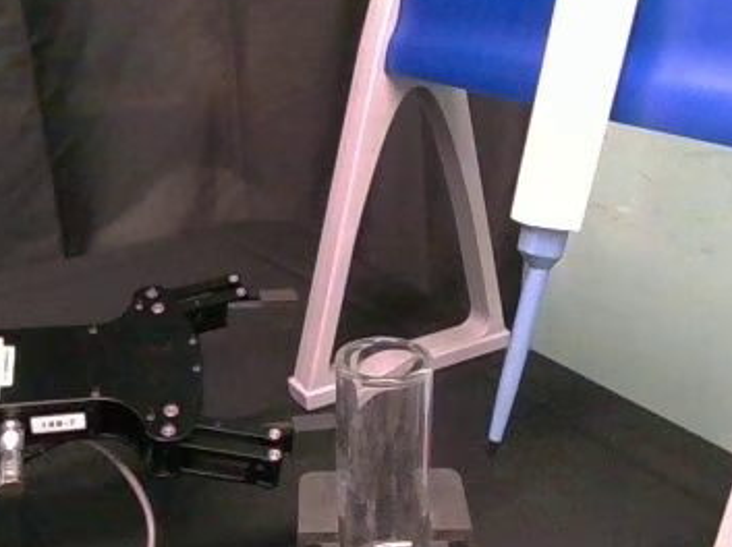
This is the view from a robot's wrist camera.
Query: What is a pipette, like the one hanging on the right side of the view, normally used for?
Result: It is used for drawing up and dispensing small measured amounts of liquid.
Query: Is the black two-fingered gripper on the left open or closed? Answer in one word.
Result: Open
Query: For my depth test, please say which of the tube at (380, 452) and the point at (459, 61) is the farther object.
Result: the point at (459, 61)
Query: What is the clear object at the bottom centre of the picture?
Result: It is an open-topped glass tube.
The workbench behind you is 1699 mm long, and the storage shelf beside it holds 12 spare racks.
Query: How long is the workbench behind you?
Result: 1699 mm
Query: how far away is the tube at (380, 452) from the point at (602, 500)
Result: approximately 0.34 m
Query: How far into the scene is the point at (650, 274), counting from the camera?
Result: approximately 0.84 m
